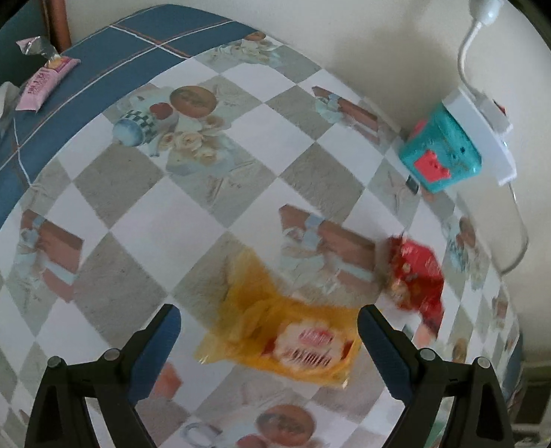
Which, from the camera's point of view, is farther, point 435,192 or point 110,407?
point 435,192

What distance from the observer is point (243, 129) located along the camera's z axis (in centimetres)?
19.2

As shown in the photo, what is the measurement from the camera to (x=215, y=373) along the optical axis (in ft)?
0.415

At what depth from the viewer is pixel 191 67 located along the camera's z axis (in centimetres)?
20.4

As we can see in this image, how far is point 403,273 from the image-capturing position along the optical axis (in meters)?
0.142

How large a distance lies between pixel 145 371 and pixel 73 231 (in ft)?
0.443

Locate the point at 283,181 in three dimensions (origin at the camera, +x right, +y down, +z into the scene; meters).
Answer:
(0.006, -0.035, 0.185)

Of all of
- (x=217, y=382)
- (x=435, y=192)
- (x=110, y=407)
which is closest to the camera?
(x=110, y=407)

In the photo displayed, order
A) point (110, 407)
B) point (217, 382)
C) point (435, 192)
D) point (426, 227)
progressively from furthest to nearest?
1. point (435, 192)
2. point (426, 227)
3. point (217, 382)
4. point (110, 407)

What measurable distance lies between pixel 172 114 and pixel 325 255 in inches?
7.21

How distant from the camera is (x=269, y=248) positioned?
0.164 meters

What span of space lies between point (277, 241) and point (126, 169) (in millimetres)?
134

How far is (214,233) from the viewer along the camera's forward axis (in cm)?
15.7

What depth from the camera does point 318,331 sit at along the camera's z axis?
0.362 feet

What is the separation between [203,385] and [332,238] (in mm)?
147

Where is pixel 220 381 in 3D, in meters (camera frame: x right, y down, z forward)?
(-0.037, 0.106, 0.125)

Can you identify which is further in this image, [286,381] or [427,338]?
[427,338]

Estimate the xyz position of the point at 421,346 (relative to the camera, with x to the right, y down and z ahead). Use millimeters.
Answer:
(153, 121, 175)

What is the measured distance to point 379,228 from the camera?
0.654ft

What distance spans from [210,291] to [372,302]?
5.17 inches

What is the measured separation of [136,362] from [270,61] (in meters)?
0.316

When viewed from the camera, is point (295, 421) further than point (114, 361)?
Yes

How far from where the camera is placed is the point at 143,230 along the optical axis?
5.63 inches
